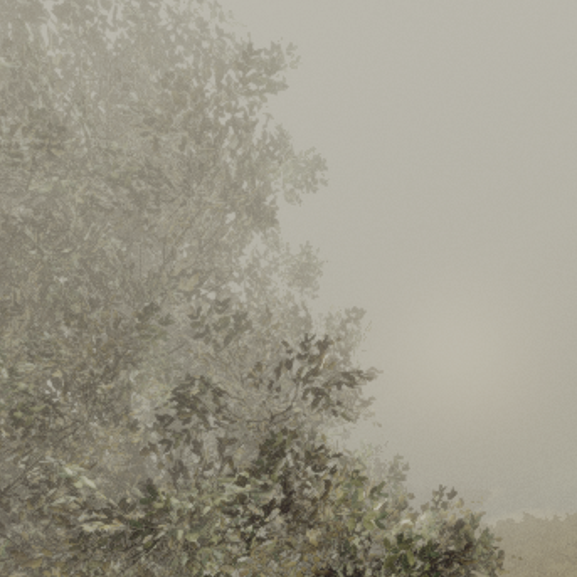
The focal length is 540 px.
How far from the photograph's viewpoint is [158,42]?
34.5 feet

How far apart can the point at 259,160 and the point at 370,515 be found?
24.3 feet

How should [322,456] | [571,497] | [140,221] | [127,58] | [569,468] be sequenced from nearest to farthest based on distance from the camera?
[322,456]
[140,221]
[127,58]
[571,497]
[569,468]

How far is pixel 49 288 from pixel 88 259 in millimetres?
758

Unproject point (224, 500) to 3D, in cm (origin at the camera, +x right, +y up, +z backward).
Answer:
(-70, -237, -582)

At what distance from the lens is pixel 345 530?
7655mm

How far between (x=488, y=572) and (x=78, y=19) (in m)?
12.2

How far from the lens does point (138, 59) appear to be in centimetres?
1017

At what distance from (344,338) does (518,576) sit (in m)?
11.5

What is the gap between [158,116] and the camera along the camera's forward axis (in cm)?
866

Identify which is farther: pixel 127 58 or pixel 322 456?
pixel 127 58

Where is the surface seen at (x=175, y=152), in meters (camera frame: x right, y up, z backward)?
(-1.70, 2.05, -9.52)

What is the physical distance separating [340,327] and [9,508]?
885 cm

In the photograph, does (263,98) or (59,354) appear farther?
(263,98)

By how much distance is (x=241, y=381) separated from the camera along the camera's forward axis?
8423 mm

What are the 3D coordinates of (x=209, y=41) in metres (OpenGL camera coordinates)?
(-1.22, 4.07, -10.43)

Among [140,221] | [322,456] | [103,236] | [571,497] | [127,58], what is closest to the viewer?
[322,456]

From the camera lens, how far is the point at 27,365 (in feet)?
24.1

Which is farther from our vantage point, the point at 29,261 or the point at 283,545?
the point at 29,261

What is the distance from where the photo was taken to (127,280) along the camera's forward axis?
8.79 meters

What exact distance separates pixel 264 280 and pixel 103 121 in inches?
207

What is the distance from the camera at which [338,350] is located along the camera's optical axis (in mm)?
13758
